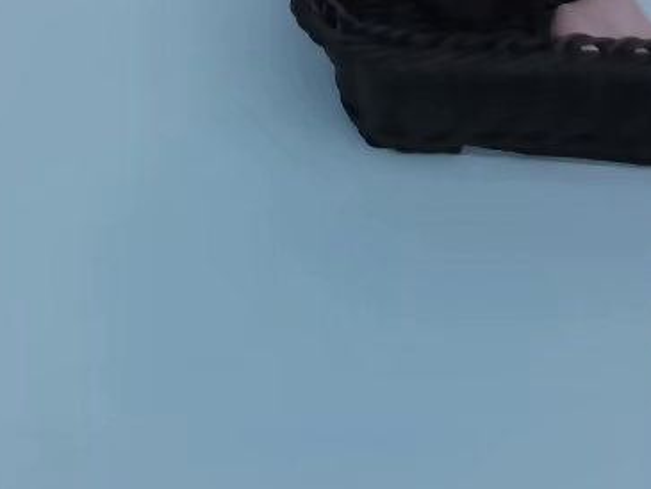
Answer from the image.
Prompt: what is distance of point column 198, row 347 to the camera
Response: 463 millimetres.

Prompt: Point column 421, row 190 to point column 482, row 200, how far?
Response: 29 millimetres.

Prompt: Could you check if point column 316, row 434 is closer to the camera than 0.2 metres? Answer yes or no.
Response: No.

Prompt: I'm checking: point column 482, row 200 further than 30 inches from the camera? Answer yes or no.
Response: No.

